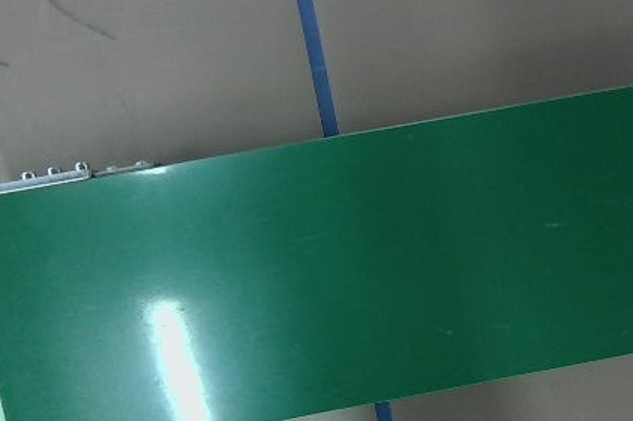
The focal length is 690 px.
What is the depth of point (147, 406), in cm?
38.1
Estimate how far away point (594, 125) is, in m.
0.386
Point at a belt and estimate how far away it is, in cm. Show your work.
Location: (411, 301)
Edges: (396, 128), (439, 390)
Span in pixels = sqrt((439 - 396)**2 + (390 - 128)**2) = 266 px
Physical span ~ 14.8 cm
Depth = focal length * physical span / span in pixels = 690 * 14.8 / 266 = 38.4 cm
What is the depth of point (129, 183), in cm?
37.2
